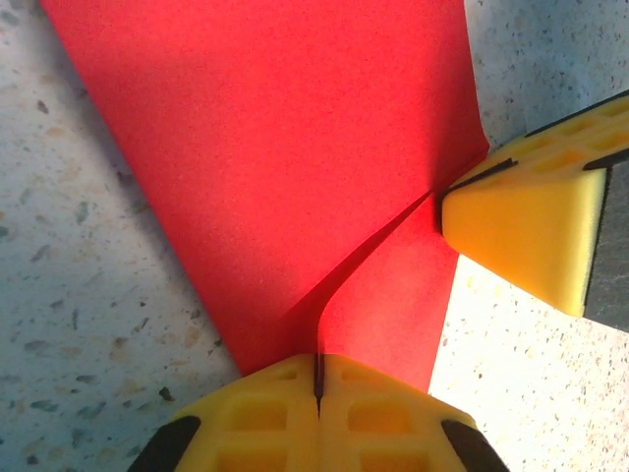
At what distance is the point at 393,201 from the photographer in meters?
0.103

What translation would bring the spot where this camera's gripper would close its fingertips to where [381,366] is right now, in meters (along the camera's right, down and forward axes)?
(0.018, 0.002, 0.014)

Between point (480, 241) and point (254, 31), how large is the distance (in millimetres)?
75

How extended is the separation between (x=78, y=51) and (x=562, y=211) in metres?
0.097

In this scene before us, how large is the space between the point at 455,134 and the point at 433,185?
0.67 inches

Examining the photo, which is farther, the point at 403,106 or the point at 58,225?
the point at 403,106

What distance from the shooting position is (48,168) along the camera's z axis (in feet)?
0.202

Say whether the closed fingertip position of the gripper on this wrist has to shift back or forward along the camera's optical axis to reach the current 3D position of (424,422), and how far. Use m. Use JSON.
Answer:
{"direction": "back", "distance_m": 0.031}

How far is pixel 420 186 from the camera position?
10.8 centimetres

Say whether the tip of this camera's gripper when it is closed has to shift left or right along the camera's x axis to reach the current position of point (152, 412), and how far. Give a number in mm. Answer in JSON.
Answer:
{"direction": "left", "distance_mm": 34}

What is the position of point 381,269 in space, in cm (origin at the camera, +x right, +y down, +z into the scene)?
(1.8, 0.9, 10.3)

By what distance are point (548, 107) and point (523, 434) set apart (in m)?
0.133

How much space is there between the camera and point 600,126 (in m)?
0.097

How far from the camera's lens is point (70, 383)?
67 mm

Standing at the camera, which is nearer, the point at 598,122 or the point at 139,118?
the point at 139,118

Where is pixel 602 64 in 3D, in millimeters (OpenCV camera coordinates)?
(118, -70, 155)

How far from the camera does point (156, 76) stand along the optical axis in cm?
6.8

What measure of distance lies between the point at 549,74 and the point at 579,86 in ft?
0.075

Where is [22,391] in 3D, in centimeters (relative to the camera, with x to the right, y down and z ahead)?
(-4.9, 2.6, 6.4)

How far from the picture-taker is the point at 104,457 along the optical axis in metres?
0.072

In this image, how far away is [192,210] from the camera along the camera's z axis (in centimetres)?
7.4

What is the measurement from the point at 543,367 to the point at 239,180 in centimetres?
15.7

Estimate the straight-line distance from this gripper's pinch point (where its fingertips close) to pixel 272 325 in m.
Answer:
0.018

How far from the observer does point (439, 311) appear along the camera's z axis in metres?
0.118
